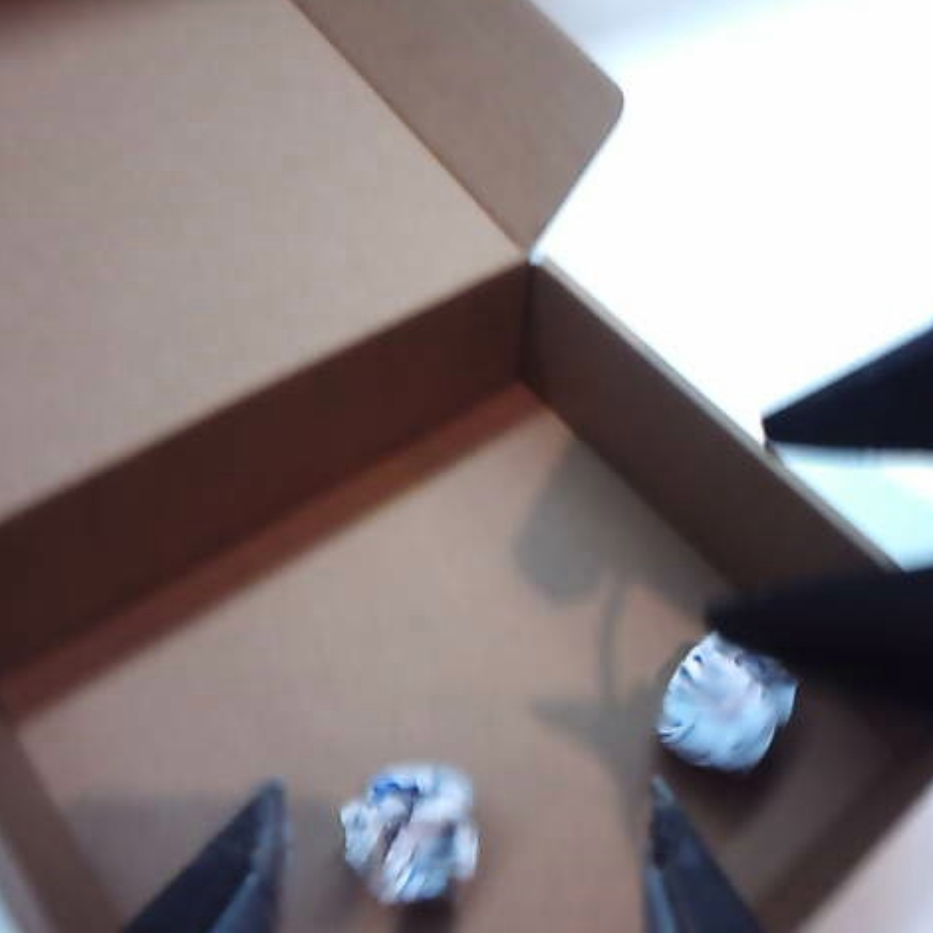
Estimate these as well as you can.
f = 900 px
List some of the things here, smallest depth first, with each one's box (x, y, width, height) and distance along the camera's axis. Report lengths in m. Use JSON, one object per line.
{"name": "crumpled foil ball", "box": [339, 762, 139, 141], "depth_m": 0.227}
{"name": "crumpled foil ball", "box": [655, 633, 141, 139], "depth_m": 0.247}

